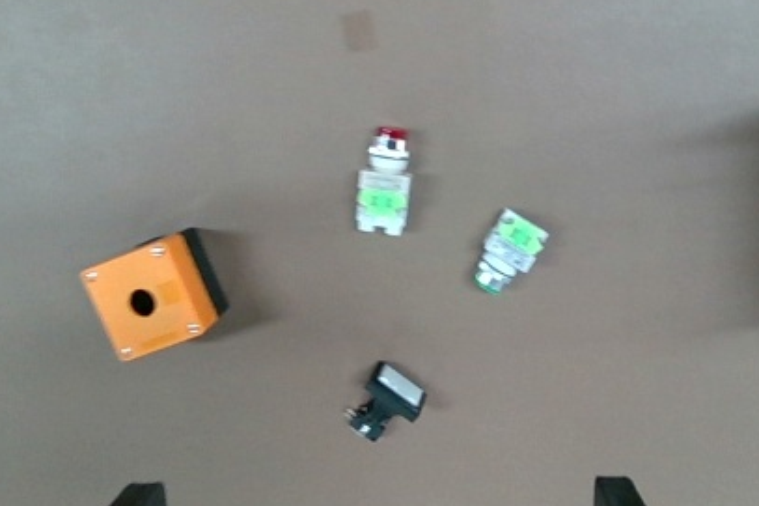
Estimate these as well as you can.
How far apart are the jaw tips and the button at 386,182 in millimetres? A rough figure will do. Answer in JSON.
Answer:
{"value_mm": 406}
